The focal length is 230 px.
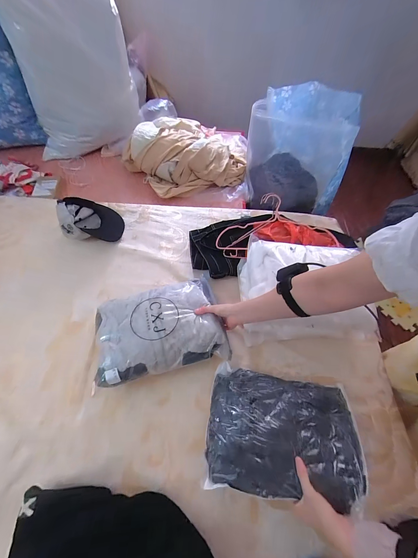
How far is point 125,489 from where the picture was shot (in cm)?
53.0

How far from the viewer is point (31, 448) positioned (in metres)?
0.559

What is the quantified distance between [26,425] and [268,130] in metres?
1.449

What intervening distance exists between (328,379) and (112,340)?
0.623 metres

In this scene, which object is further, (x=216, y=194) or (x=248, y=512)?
(x=216, y=194)

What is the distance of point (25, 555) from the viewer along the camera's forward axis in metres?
0.432

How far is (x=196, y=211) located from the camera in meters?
0.990

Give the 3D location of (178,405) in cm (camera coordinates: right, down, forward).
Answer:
(-8.3, 34.5, 62.2)

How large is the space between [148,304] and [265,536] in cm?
59.3

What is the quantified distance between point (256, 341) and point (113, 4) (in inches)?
58.64

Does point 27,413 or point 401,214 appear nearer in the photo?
point 27,413

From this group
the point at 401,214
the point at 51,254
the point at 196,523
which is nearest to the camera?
the point at 196,523

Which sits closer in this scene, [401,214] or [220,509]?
[220,509]

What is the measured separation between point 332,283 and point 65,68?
1530 millimetres

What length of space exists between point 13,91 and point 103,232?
1006mm

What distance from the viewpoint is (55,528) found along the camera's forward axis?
1.517 ft

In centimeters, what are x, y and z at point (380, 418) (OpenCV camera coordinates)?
(49.3, 40.0, 65.3)

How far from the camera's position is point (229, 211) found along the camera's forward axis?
0.990 meters

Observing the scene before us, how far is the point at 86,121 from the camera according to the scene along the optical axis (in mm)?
1336

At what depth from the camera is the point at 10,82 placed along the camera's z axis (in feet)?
3.655

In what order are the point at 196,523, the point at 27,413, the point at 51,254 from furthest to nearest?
the point at 51,254 > the point at 27,413 > the point at 196,523

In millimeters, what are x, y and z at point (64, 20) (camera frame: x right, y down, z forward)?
(-590, -1056, 929)

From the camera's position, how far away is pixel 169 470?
555mm
